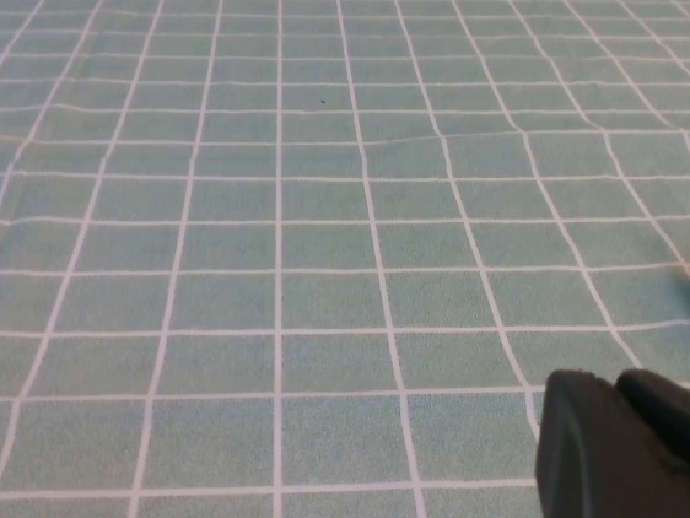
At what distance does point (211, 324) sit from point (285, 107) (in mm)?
193

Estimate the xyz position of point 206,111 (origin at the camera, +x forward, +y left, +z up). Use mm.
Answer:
(449, 83, 89)

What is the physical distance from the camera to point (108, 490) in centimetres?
24.3

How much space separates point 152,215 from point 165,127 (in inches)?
3.47

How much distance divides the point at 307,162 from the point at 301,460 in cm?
19.5

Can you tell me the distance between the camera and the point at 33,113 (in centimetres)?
43.7

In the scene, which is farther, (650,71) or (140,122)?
(650,71)

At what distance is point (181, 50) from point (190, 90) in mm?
60

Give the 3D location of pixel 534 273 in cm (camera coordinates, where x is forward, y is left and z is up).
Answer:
(34.0, -8.5, -0.6)

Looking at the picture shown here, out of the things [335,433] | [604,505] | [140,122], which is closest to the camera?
[604,505]

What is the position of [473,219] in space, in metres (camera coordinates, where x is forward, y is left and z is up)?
(0.372, -0.063, 0.020)

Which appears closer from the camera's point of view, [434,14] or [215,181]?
[215,181]

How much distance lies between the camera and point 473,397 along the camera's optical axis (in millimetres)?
281

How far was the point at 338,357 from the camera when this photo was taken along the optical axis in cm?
29.4

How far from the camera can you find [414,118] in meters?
0.45

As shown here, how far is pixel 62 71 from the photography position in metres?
0.48

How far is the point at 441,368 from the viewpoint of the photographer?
291mm

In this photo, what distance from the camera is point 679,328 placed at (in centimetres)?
31.5

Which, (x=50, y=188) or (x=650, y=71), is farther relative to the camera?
(x=650, y=71)

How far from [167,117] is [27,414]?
22.4 cm

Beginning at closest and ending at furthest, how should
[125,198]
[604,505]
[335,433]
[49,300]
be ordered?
[604,505] < [335,433] < [49,300] < [125,198]

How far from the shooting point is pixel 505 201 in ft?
1.26

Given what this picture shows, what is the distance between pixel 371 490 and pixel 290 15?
418 millimetres
